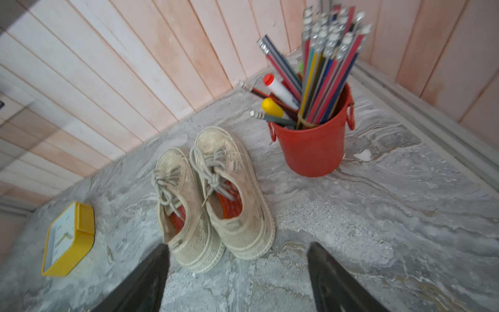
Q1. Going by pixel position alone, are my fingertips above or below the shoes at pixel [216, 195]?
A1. In the photo, the fingertips are below the shoes at pixel [216, 195].

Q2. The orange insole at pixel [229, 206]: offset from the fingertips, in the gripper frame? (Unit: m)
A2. Move 0.016m to the left, 0.089m down and 0.132m forward.

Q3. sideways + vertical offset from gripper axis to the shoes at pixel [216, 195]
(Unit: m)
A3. The alignment correction needed for the shoes at pixel [216, 195] in the end effector's frame is 0.036m to the left and 0.080m down.

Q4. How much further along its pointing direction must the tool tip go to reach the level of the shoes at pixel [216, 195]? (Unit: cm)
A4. About 14.4cm.

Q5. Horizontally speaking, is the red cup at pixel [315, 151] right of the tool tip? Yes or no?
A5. Yes.

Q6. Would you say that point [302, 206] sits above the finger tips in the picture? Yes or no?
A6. Yes.

